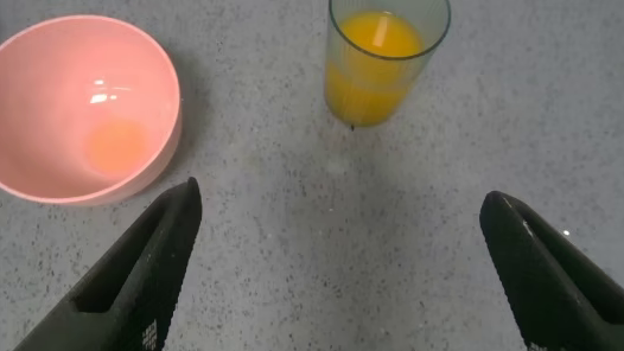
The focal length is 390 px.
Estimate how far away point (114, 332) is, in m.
0.071
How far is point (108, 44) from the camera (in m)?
0.302
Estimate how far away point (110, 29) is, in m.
0.289
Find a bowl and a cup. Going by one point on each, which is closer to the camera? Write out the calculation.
Bowl: pixel (71, 106), depth ≈ 32.1 cm
Cup: pixel (386, 58), depth ≈ 25.2 cm
Depths: 25.2 < 32.1
Closer to the camera: cup
